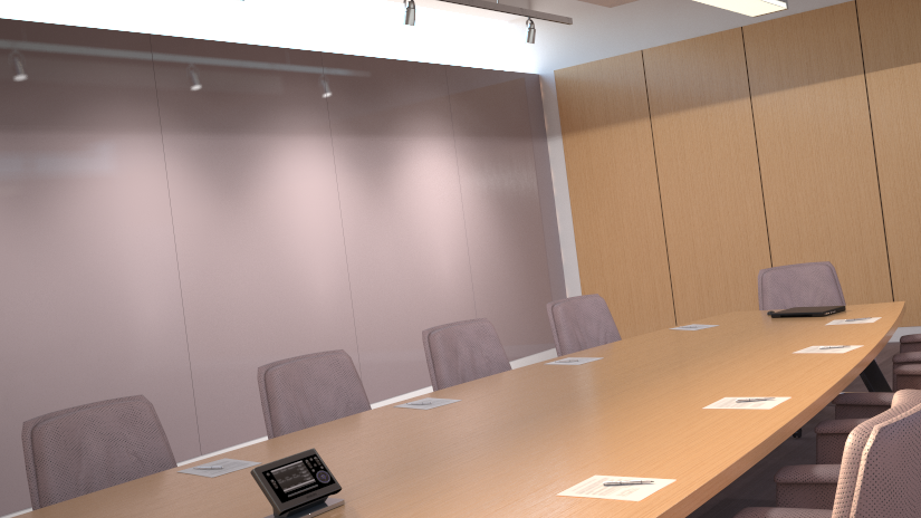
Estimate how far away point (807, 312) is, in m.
5.227
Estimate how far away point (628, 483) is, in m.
2.312
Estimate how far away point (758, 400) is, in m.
3.104
